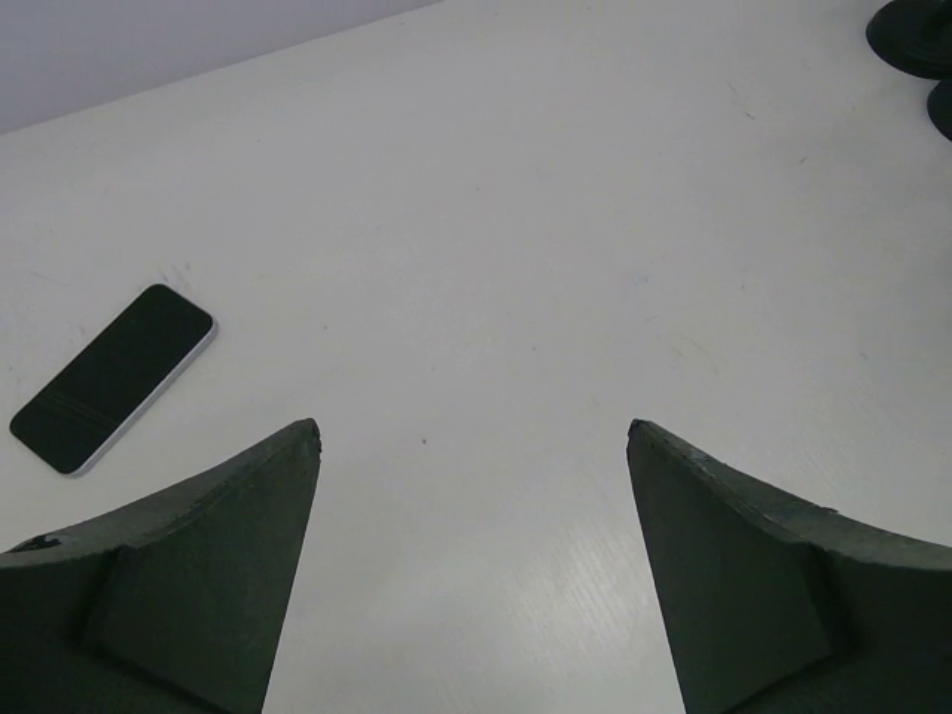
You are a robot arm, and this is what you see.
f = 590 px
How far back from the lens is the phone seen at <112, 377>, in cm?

Approximately 41.8 centimeters

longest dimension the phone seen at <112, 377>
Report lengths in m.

Approximately 0.144 meters

